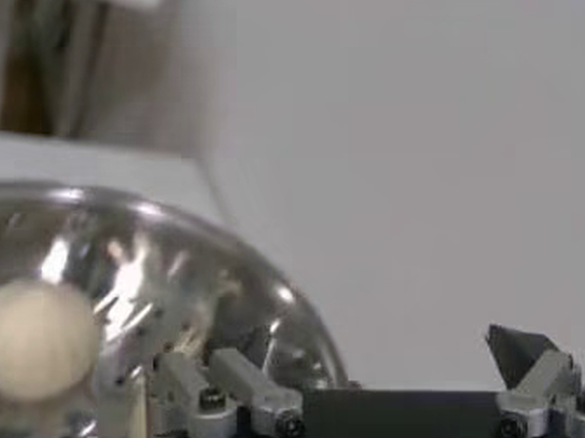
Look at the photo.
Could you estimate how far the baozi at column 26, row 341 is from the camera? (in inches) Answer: 13.4 inches
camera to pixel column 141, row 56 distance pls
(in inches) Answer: 49.9 inches
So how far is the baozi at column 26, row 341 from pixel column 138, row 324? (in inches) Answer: 3.7 inches
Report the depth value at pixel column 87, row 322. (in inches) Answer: 14.5 inches
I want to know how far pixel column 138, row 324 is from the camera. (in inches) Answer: 16.7 inches
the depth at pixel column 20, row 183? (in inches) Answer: 15.6 inches
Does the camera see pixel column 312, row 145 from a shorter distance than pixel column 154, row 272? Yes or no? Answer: no
